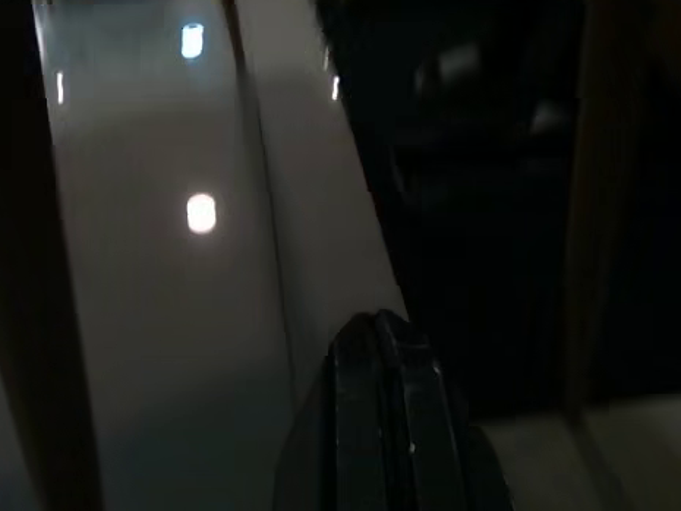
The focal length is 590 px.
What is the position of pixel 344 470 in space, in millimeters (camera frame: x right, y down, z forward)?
(1, 27, 74)

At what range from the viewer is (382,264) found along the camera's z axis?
1.067 meters

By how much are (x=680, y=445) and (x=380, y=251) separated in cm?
55.3

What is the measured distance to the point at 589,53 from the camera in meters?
0.525

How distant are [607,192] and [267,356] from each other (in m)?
0.548

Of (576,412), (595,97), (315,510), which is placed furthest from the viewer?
(576,412)

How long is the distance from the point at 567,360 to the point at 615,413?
0.171 m

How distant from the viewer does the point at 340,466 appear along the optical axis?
0.074 m

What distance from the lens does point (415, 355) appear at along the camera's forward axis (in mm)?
91

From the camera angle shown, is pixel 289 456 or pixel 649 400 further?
pixel 649 400

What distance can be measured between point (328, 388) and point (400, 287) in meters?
0.958

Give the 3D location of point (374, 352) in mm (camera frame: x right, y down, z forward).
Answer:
(5, 15, 93)

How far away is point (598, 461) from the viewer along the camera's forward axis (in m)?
0.857

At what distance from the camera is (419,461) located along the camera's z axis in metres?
0.074

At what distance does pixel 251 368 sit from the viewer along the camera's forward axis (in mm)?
918

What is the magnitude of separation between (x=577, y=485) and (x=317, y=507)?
2.902ft

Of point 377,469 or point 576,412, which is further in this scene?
point 576,412

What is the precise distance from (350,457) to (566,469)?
0.882m

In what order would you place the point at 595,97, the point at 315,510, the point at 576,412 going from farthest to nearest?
the point at 576,412 → the point at 595,97 → the point at 315,510

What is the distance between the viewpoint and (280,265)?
3.458 ft

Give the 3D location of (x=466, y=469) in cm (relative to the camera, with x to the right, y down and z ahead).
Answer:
(1.5, 2.6, 7.3)

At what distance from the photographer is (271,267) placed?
1051mm
